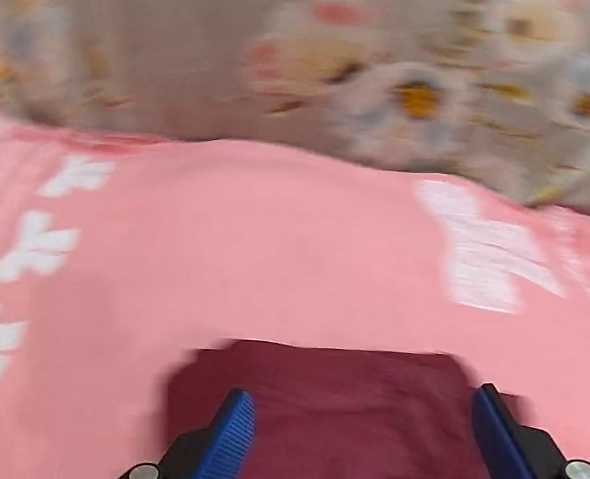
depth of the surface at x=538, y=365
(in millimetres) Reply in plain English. The surface at x=538, y=365 appears at a camera distance of 402 mm.
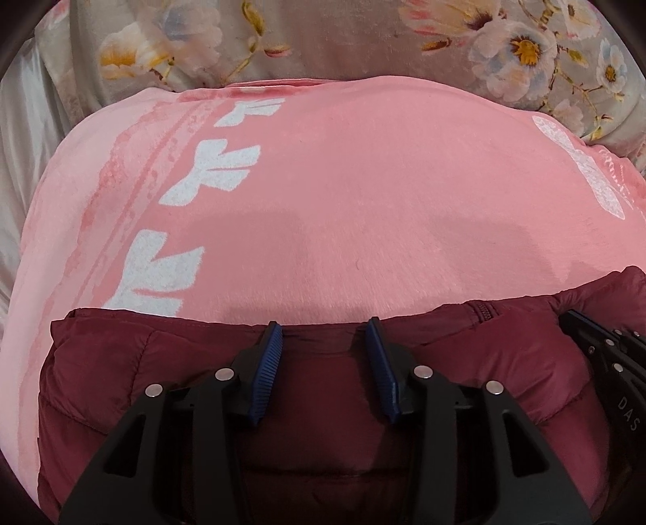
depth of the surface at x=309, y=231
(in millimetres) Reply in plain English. The surface at x=309, y=231 appears at a camera distance of 174 mm.
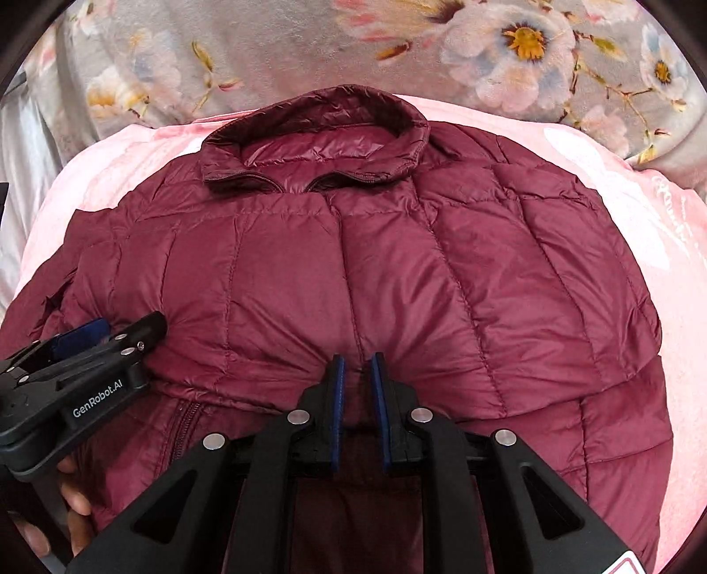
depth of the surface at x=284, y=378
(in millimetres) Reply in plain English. The surface at x=284, y=378 appears at a camera distance of 113 mm.
